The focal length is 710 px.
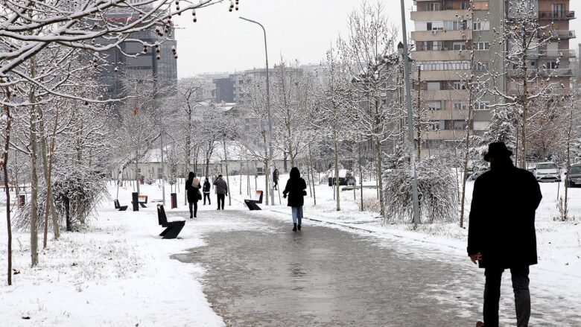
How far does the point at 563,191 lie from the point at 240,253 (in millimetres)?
31322

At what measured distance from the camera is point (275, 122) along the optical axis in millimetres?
57000

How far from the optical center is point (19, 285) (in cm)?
1062

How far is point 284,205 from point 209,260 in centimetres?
2621

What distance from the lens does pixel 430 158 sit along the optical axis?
906 inches

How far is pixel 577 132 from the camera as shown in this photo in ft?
189

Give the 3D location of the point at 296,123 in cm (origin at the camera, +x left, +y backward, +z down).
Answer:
(-44, -5512, -314)

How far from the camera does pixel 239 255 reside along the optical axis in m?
14.4

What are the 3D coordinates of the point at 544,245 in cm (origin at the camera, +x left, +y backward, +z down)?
(-548, -1522, 176)

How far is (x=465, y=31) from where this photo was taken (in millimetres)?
21969

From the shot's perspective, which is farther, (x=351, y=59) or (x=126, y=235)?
(x=351, y=59)

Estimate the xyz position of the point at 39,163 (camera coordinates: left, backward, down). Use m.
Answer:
(9.25, -26.08, 0.00)

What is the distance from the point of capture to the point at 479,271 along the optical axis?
11.5 meters

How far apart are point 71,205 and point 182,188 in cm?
5330

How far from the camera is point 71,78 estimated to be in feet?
55.7

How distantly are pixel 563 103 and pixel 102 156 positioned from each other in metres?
39.7

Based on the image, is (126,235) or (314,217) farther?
(314,217)

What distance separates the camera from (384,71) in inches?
1107

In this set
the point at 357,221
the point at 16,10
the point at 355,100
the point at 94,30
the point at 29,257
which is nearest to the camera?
the point at 16,10

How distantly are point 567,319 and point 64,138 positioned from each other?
16.7 meters

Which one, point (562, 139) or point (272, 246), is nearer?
point (272, 246)

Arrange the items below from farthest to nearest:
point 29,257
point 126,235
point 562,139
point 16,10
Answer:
point 562,139 > point 126,235 > point 29,257 > point 16,10

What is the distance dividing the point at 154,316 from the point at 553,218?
18.2m
